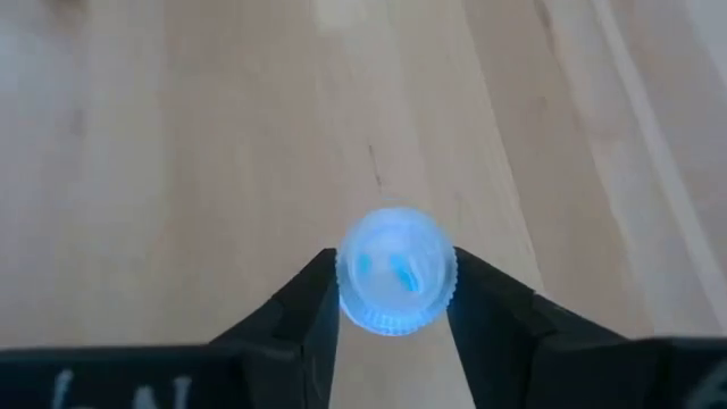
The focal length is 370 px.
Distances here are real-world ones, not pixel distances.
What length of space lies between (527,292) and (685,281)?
0.175m

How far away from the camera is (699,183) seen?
0.201 metres

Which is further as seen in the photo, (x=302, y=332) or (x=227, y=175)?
(x=227, y=175)

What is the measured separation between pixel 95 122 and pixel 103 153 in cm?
2.2

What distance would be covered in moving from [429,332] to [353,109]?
129mm

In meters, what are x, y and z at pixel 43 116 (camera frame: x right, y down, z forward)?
(-0.188, -0.050, 0.215)

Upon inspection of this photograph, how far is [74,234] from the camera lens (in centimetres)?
19.6

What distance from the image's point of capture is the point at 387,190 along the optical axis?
0.201 meters

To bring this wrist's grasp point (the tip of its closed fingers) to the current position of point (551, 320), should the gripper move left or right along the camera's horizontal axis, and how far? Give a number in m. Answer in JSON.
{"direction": "right", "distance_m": 0.022}

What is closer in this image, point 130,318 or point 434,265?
point 434,265

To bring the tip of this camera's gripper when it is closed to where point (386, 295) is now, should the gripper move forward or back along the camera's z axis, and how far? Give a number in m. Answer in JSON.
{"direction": "back", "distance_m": 0.021}

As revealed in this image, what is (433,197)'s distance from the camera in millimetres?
200

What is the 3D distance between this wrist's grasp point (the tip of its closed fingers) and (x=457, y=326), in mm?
24

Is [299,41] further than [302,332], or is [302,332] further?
[299,41]

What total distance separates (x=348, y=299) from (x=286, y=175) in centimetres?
12.6

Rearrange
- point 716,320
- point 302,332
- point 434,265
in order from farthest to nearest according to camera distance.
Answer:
point 716,320 > point 434,265 > point 302,332

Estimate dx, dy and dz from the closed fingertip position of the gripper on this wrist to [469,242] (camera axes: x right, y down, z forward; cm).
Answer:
(4.7, 0.3, 8.4)

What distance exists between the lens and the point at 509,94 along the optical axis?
0.217m

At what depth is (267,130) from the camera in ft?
0.694

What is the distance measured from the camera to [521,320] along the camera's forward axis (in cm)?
6.5

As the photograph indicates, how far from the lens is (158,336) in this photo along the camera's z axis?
18.2 centimetres

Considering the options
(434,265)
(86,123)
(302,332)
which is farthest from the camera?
(86,123)

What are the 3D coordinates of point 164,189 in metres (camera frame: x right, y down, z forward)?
(-0.109, -0.006, 0.202)

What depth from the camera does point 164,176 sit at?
204mm

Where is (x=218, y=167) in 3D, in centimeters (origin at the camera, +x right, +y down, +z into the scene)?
(-8.0, -1.9, 20.5)

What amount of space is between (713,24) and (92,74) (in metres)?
0.387
